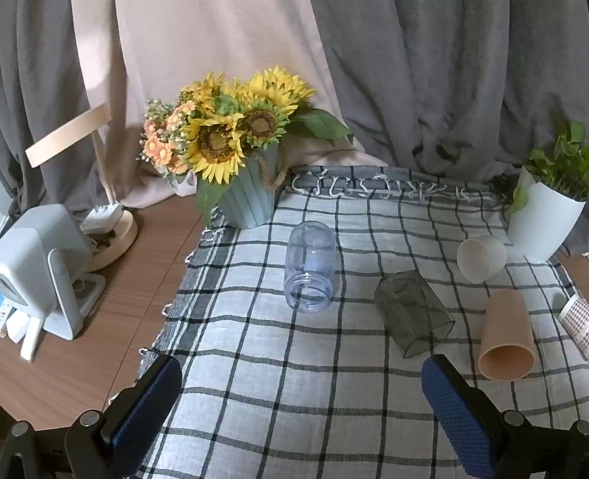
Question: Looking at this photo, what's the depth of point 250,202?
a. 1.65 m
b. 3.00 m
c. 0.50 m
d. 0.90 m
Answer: c

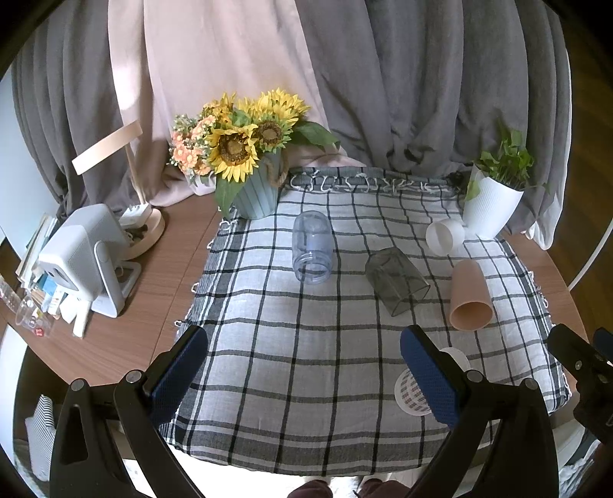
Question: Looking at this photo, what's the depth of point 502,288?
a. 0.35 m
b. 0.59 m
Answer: a

